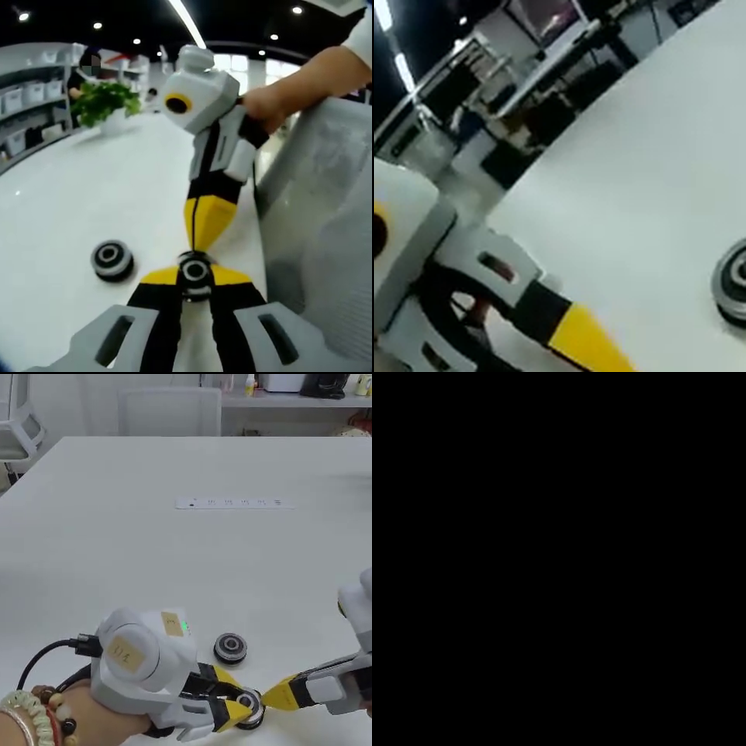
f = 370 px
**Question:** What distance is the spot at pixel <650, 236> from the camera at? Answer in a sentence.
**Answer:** It's 23.3cm away.

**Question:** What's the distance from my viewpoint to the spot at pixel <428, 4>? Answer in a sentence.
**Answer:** The spot at pixel <428, 4> sits about 392.7cm away.

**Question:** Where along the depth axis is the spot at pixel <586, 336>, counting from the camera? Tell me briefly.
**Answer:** 13.2cm, roughly.

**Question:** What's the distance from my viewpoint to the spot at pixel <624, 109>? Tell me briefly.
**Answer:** Looks like 47.8cm.

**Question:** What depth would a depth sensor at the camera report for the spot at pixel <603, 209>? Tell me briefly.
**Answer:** Estimated at 30.8cm.

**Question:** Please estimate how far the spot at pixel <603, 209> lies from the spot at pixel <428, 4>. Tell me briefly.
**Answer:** About 464.6cm, straight-line.

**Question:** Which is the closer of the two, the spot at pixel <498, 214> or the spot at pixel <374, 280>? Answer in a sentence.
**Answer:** The spot at pixel <374, 280> is the nearer one.

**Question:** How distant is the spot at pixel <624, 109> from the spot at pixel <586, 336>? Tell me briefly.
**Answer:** 38.9cm

